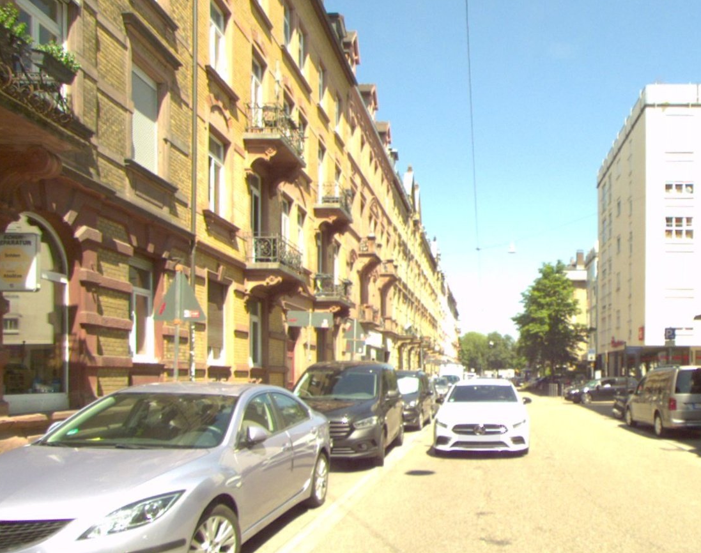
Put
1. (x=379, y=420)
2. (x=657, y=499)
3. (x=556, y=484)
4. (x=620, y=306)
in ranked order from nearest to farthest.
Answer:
(x=657, y=499)
(x=556, y=484)
(x=379, y=420)
(x=620, y=306)

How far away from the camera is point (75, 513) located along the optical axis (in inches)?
142

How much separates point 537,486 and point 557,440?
6035 mm

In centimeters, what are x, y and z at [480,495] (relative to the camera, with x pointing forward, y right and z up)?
(738, 176, -293)

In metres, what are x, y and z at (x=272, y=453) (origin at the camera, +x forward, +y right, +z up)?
(5.46, -0.68, -1.64)

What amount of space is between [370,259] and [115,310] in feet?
66.4

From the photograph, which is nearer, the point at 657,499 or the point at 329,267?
the point at 657,499

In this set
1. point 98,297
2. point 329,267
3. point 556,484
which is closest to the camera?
point 556,484

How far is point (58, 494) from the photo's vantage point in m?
3.91

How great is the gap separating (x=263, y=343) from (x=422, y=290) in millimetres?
42606

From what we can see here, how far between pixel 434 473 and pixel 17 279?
626cm

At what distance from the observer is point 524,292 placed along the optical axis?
55.3 meters

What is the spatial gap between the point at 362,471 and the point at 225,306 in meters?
7.55

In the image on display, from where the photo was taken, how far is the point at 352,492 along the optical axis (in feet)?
26.4

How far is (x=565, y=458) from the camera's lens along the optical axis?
10225 mm

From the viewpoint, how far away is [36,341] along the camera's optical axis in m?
10.4

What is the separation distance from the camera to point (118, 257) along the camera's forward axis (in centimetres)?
1183

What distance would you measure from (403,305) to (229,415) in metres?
41.7

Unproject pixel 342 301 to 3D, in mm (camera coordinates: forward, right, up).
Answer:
(23399, -99, -1000)

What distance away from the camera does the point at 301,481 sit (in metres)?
6.16

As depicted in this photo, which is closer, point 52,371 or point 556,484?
point 556,484

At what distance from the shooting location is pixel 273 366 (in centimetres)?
1876

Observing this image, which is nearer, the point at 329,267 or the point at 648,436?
the point at 648,436
